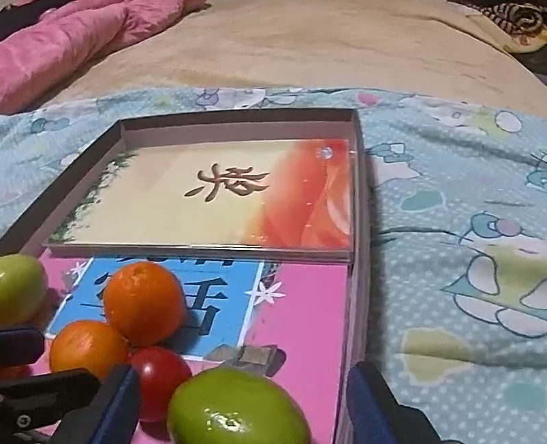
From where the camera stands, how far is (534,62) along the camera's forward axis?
1.160m

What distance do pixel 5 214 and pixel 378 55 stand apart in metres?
0.575

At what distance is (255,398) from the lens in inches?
4.99

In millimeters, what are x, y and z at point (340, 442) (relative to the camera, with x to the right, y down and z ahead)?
(24, 74, 126)

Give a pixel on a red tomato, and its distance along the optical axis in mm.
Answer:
(161, 381), 149 mm

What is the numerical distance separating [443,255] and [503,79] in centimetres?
47.8

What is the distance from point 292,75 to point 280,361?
444 mm

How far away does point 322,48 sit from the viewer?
0.667 metres

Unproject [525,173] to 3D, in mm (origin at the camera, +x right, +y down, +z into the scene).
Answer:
(210, -44, 302)

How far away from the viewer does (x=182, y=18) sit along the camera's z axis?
1174mm

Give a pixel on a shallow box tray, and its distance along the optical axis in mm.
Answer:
[358,221], 238 mm

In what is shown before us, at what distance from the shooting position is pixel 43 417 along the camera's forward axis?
0.365 feet

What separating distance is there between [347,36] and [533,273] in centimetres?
66.1

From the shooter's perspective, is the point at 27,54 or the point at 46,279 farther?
the point at 27,54

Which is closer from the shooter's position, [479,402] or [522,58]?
[479,402]

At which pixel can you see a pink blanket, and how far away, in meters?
[89,30], 0.756 meters

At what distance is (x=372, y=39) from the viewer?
2.317 feet

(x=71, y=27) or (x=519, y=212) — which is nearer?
(x=519, y=212)

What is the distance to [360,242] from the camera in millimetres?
215

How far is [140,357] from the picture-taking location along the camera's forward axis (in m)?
0.155
